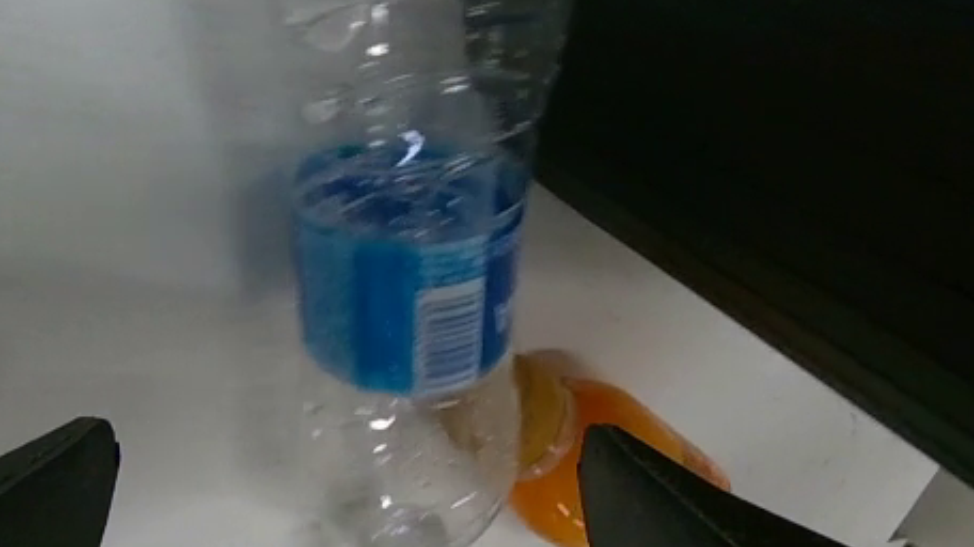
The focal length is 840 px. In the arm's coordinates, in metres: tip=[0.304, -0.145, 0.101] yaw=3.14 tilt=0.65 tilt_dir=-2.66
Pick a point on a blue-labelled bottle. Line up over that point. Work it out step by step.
Blue-labelled bottle: pixel (411, 7)
Spot straight below the gripper: (157, 245)
Error right in the image ~ 0.040 m
Error up in the image ~ 0.062 m
Image right, in the arm's axes = (cos(yaw), sin(yaw)) = (cos(3.14), sin(3.14)) = (-1.000, 0.002)
Image up, in the arm's axes = (-sin(yaw), cos(yaw)) = (-0.002, -1.000)
Move = error right * image right + error up * image up = 0.040 * (-1.000, 0.002) + 0.062 * (-0.002, -1.000) = (-0.040, -0.062) m
Target = tip + move = (0.304, -0.145) + (-0.040, -0.062) = (0.264, -0.207) m
Distance to move = sqrt((-0.040)**2 + (-0.062)**2) = 0.074 m
Lined up before the move (within 0.02 m)? 0.074 >= 0.02, so no
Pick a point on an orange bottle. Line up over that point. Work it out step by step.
Orange bottle: pixel (562, 407)
Spot straight below the gripper: (157, 245)
Error right in the image ~ 0.119 m
Error up in the image ~ -0.082 m
Image right, in the arm's axes = (cos(yaw), sin(yaw)) = (cos(3.14), sin(3.14)) = (-1.000, 0.002)
Image up, in the arm's axes = (-sin(yaw), cos(yaw)) = (-0.002, -1.000)
Move = error right * image right + error up * image up = 0.119 * (-1.000, 0.002) + (-0.082) * (-0.002, -1.000) = (-0.119, 0.082) m
Target = tip + move = (0.304, -0.145) + (-0.119, 0.082) = (0.185, -0.063) m
Distance to move = sqrt((-0.119)**2 + 0.082**2) = 0.145 m
Lined up before the move (within 0.02 m)? 0.145 >= 0.02, so no
